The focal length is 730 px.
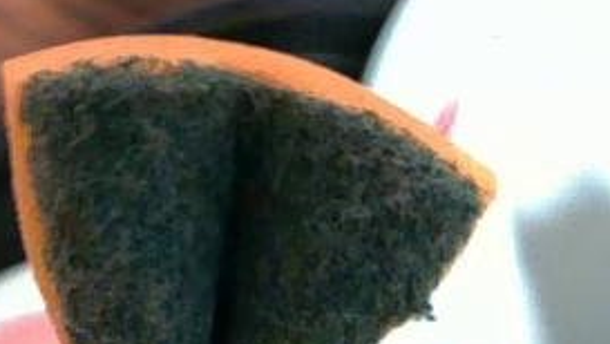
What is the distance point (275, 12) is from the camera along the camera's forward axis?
0.735 feet

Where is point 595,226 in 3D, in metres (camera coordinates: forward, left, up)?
(0.280, -0.103, -0.020)

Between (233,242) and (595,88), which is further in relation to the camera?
(595,88)

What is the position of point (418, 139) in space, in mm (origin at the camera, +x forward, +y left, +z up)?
(82, -12, 3)

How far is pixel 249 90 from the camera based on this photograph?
0.079 meters

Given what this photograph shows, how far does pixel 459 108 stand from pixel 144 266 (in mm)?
194

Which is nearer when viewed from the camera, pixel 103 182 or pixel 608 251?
pixel 103 182

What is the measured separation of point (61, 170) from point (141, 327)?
0.061 feet

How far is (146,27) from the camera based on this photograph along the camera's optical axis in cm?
22.0

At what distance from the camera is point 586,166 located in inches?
11.04

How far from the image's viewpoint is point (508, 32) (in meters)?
0.262

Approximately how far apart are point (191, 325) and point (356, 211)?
2.1 cm

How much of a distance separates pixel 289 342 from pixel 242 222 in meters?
0.014

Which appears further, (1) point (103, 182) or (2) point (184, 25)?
(2) point (184, 25)

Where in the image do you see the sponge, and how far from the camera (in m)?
[229, 251], 0.080 m

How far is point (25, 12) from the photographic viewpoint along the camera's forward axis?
0.200 metres

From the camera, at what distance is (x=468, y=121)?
10.07 inches

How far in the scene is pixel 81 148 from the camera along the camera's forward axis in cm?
7.4
